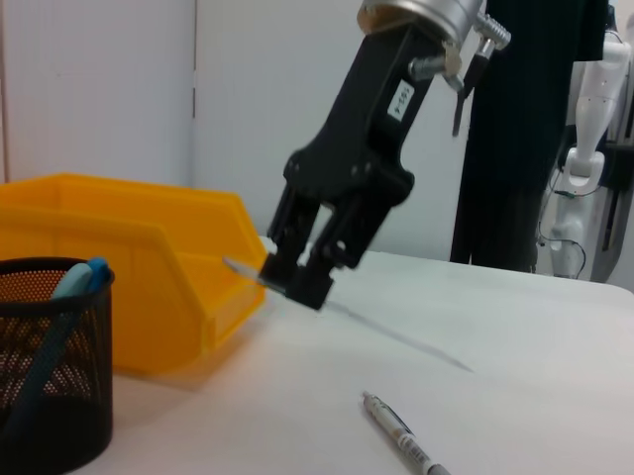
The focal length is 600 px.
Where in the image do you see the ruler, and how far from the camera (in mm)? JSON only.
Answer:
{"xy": [396, 336], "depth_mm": 557}

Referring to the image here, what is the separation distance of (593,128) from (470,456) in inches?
62.27

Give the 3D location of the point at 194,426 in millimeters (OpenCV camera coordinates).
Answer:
(-75, 122, 396)

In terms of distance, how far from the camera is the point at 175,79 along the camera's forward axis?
84.6cm

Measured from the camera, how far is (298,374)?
47.3cm

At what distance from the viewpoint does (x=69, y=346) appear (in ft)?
1.070

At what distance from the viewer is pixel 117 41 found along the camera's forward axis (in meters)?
0.690

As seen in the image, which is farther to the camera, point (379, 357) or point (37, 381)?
point (379, 357)

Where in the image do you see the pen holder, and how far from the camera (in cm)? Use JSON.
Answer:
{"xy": [50, 396], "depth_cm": 32.6}

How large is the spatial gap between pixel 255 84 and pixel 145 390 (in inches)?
21.86

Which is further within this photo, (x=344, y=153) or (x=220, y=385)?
(x=220, y=385)

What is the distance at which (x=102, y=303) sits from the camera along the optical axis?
0.338 meters

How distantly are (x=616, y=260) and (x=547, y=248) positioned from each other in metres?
0.217

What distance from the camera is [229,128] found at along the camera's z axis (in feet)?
2.969

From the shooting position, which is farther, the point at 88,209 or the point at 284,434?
the point at 88,209

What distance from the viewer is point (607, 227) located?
1.918m

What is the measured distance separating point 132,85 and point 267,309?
13.23 inches

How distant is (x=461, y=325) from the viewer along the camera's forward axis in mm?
597

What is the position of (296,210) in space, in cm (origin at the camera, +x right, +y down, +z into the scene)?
(-0.8, -1.8, 35.6)
